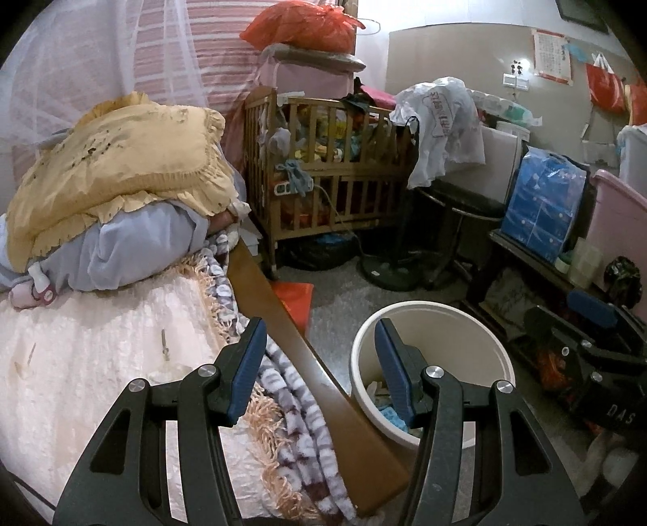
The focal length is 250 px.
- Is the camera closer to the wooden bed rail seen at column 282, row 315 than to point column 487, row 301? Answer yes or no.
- yes
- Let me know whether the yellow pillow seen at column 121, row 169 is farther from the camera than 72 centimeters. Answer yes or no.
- no
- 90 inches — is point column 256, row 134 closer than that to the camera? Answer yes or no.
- yes
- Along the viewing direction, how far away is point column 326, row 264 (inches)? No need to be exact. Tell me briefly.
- Measured from the camera, point column 326, row 264 is 50 inches away.
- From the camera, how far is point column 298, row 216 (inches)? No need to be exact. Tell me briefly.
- The range from the camera to point column 298, row 216 is 44 inches.
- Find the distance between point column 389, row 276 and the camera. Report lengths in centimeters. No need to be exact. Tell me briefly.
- The range from the camera to point column 389, row 276 is 122 centimeters.
